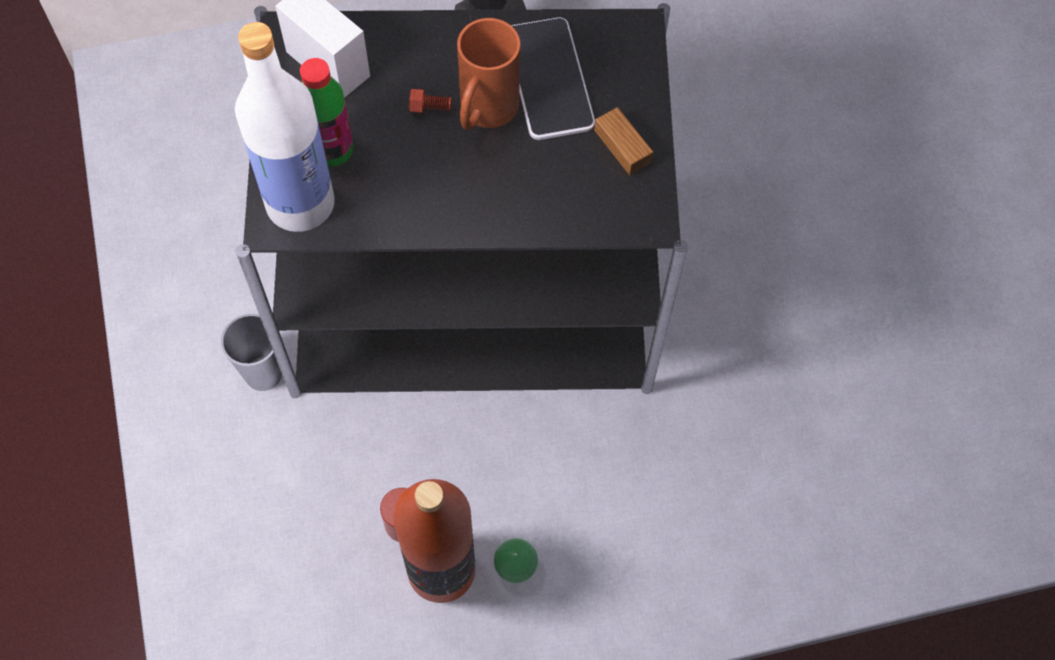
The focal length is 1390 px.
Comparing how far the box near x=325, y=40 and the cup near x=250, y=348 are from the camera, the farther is the cup.
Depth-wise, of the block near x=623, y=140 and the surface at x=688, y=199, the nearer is the block near x=623, y=140.
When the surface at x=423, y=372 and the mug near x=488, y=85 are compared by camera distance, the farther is the surface at x=423, y=372.
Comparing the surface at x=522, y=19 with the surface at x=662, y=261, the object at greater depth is the surface at x=662, y=261.
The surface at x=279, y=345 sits 1.73 metres from the camera.
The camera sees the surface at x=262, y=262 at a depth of 1.97 metres.
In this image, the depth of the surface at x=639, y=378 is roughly 1.90 metres.
